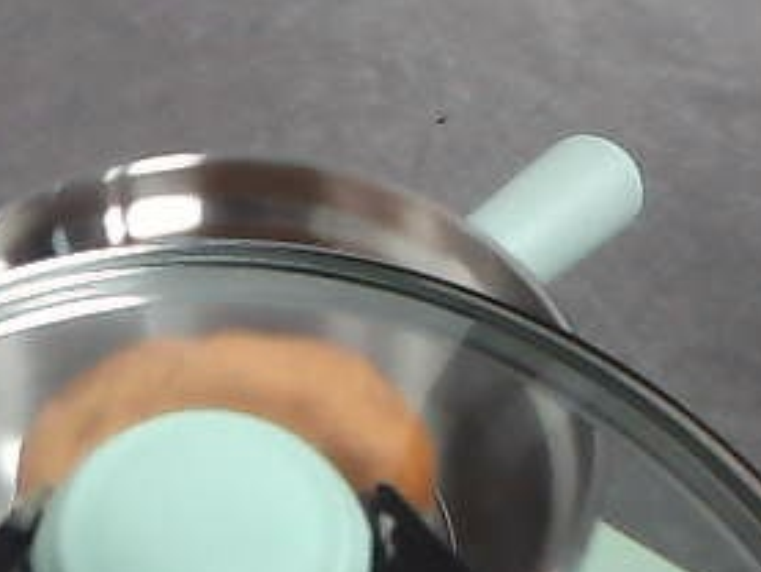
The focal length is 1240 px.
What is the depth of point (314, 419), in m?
0.19
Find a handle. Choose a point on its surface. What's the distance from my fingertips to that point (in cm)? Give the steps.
Where the fingertips would meet: at (214, 538), depth: about 12.3 cm
Handle: at (572, 196), depth: about 34.8 cm
Forward = object depth - fingertip depth = 34.8 - 12.3 = 22.5 cm
Right of the fingertips: about 10.2 cm
Down from the fingertips: about -4.1 cm
Straight-line distance = sqrt(forward^2 + right^2 + down^2) = sqrt(22.5^2 + 10.2^2 + (-4.1)^2) = 25.0 cm
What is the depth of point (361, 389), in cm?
19.2
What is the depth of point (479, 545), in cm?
19.3
